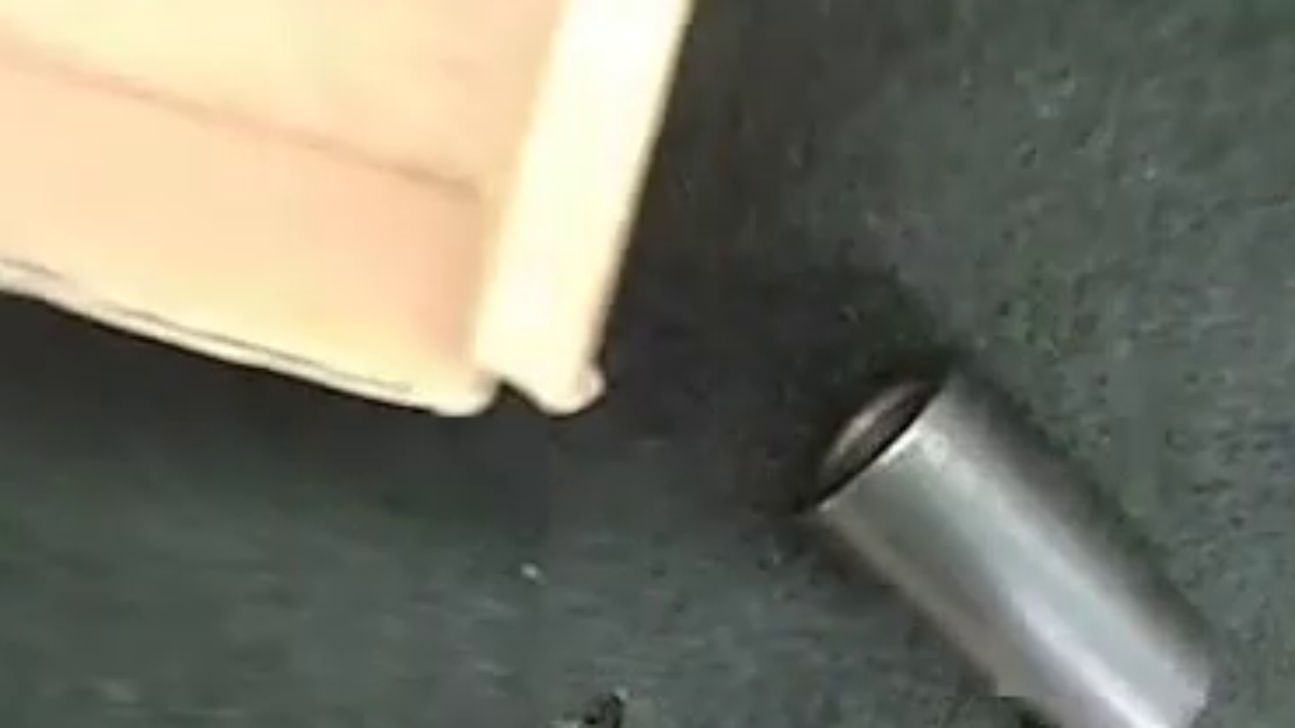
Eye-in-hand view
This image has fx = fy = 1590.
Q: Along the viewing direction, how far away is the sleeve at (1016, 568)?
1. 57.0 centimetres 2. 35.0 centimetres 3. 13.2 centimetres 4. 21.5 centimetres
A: 3.
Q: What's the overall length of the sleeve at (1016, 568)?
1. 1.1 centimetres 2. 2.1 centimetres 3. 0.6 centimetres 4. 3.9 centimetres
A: 4.
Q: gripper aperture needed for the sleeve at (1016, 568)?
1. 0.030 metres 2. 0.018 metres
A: 2.
